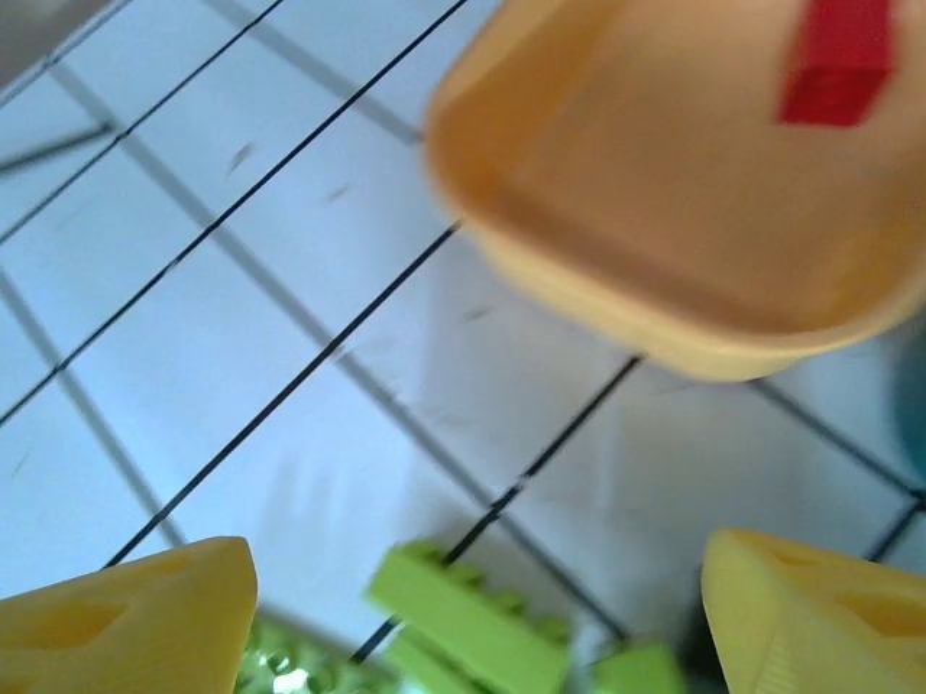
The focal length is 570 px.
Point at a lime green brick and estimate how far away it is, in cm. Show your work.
Location: (510, 654)
Edge pixels: (451, 658), (490, 594)
Size in pixels = sqrt((490 - 451)^2 + (658 - 594)^2) = 75 px
Actual size ≈ 2.1 cm
Depth = focal length * actual size / size in pixels = 570 * 2.1 / 75 = 16.0 cm
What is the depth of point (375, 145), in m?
0.28
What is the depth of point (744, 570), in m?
0.08
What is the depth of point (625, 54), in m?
0.27
